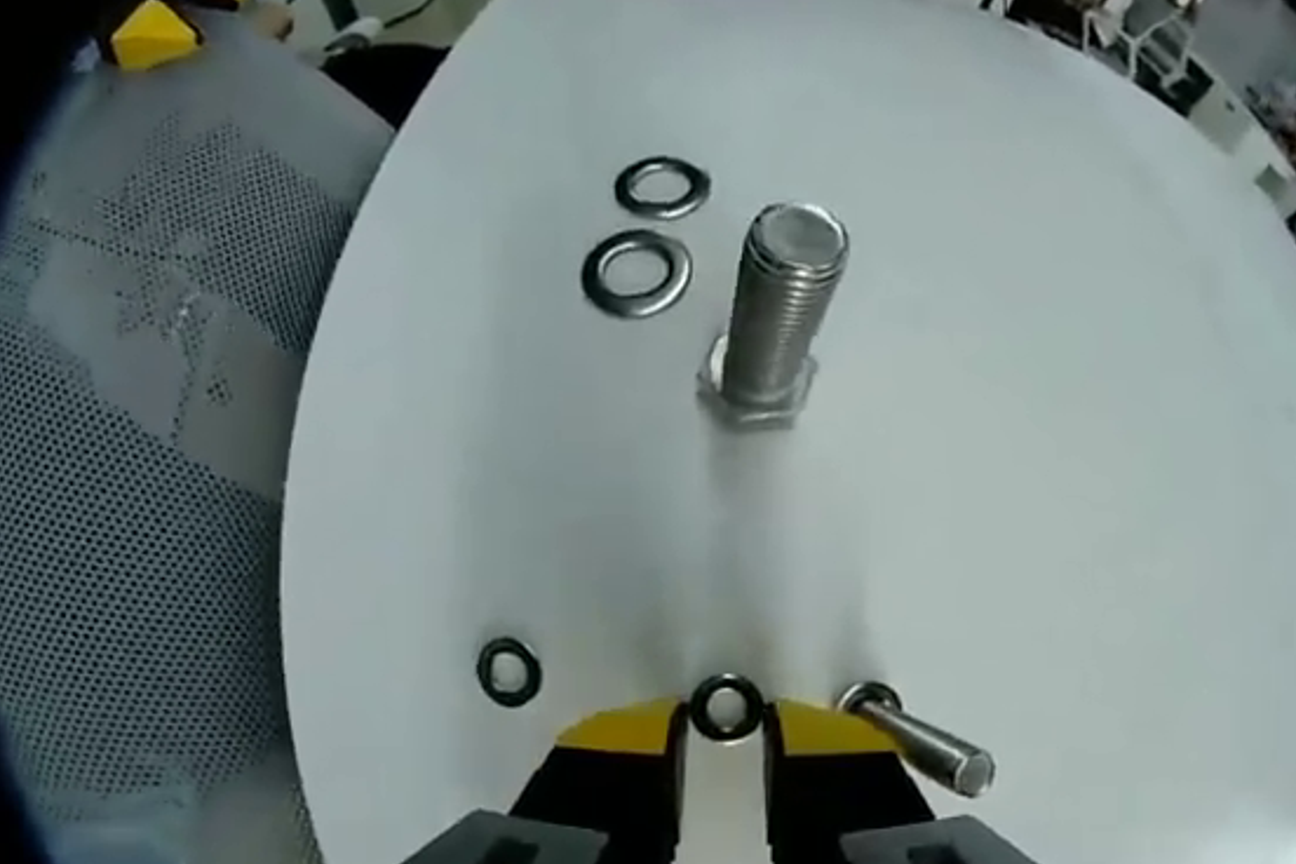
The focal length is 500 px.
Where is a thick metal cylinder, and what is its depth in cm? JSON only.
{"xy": [794, 252], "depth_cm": 7.9}
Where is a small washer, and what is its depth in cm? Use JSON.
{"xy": [658, 210], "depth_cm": 16.1}
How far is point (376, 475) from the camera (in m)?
0.14
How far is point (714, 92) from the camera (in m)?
0.18
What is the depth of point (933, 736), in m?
0.08
